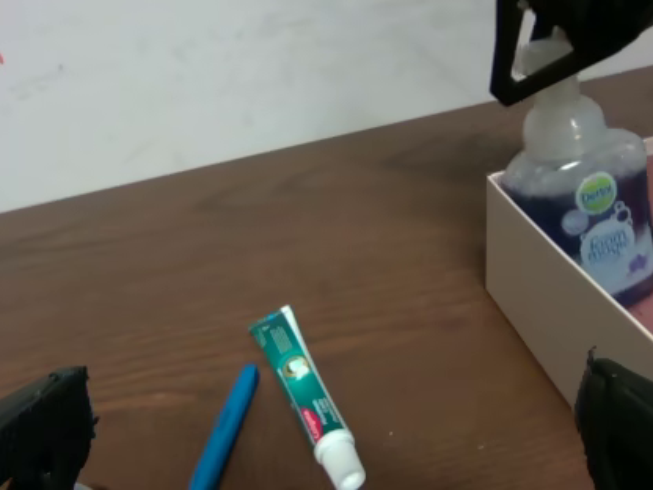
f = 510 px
Q: From the camera's view, which side of the tube seen at [306, 394] faces away from the purple soap bottle seen at [590, 206], right or left, so a sideways reach there won't hit the purple soap bottle seen at [590, 206]?
A: left
Q: Sorting detections by x ascending, would the purple soap bottle seen at [590, 206] come before or after an object sitting exactly at the image centre?
A: after
Q: Cropping slivers off the image's lower edge, which object is lost sooner, the purple soap bottle seen at [590, 206] or the tube seen at [306, 394]?
A: the tube
